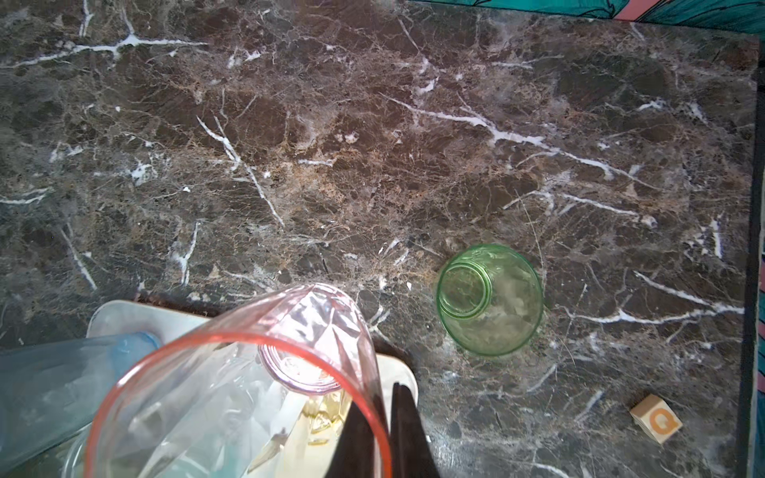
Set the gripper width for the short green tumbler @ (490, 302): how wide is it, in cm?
11.5
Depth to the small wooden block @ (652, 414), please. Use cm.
27.3
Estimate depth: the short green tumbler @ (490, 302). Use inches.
11.8
